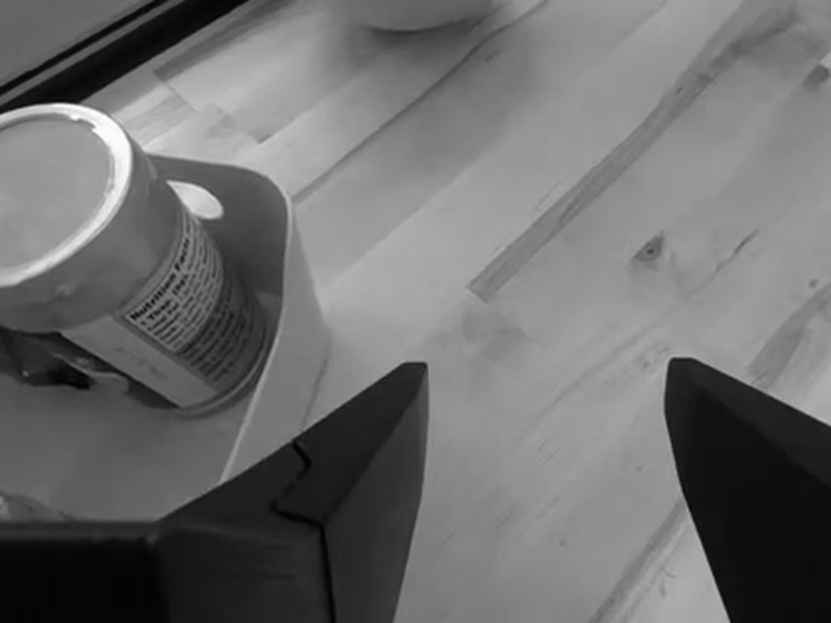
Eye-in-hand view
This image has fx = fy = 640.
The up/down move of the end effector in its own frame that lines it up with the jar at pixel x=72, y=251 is 0.9 centimetres up.
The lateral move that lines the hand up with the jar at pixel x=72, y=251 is 10.9 centimetres to the left.
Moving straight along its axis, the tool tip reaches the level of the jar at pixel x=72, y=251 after 4.6 centimetres.
